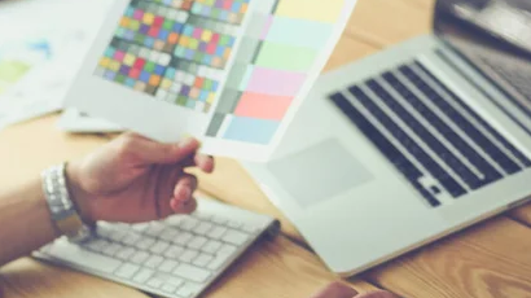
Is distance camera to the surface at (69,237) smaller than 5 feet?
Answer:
Yes
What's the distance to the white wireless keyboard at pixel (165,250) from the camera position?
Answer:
4.1 feet
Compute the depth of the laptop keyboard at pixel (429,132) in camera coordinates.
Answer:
4.3 feet
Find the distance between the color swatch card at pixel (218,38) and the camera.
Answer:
4.3 feet
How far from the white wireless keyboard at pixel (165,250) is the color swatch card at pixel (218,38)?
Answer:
0.7 feet
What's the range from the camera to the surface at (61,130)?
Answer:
4.6 feet
